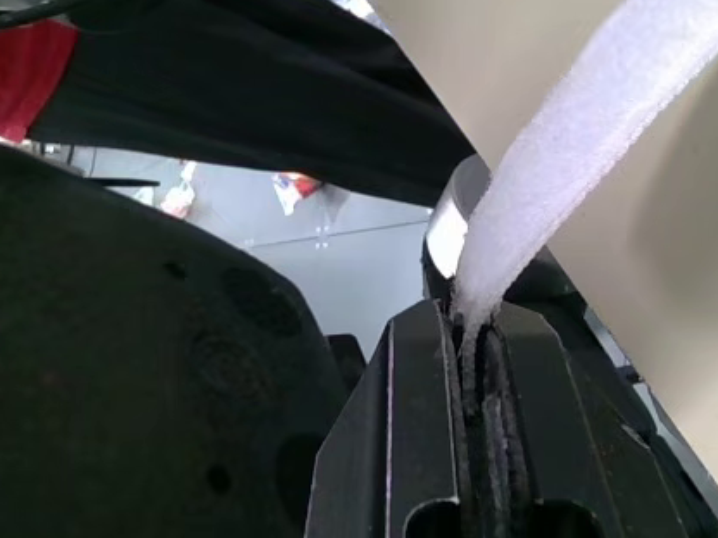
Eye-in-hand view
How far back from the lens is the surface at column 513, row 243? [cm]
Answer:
7.9 centimetres.
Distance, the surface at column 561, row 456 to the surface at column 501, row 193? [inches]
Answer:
1.3 inches.
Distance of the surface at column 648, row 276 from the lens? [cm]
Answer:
14.9 centimetres.
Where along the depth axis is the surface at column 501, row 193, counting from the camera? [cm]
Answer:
8.1 centimetres.
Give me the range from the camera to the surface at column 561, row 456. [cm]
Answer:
6.3 centimetres.
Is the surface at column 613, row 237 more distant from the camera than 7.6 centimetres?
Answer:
Yes.
